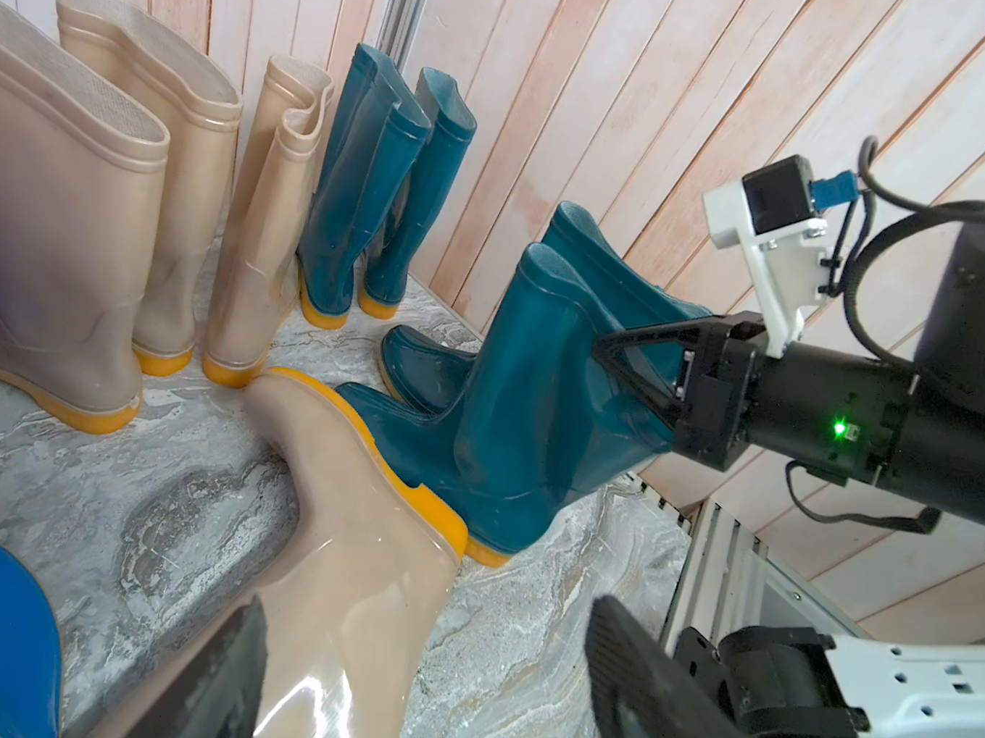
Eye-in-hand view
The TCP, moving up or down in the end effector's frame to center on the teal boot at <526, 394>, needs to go 4.4 in down.
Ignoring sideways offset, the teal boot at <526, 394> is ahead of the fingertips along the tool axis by 9.9 in.
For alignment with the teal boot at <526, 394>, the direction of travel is right.
